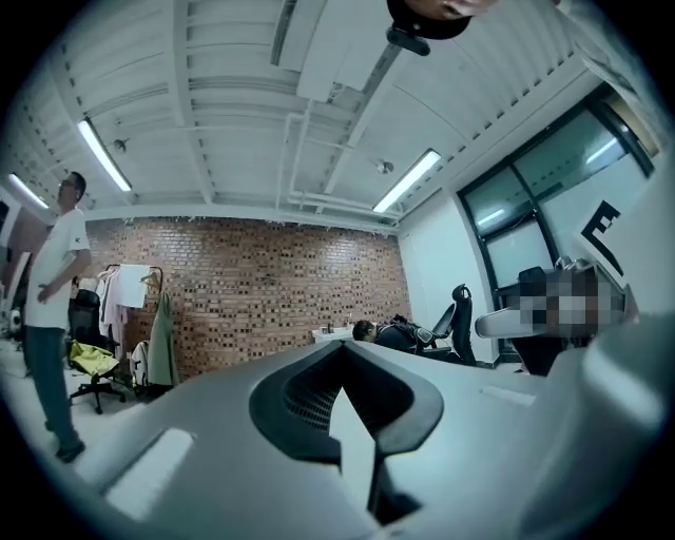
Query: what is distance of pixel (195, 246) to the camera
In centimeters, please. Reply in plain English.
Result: Relative to the camera, pixel (195, 246) sits at a depth of 171.5 cm.
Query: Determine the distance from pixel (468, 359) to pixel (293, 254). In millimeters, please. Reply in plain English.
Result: Measured in 3D, the distance from pixel (468, 359) to pixel (293, 254) is 2342 mm.
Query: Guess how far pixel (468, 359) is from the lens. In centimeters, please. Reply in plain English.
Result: Relative to the camera, pixel (468, 359) sits at a depth of 104.0 cm.
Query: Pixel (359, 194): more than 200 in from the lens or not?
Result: nope
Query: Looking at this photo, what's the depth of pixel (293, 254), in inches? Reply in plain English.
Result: The depth of pixel (293, 254) is 87.2 in.
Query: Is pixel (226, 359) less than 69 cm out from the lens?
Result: nope
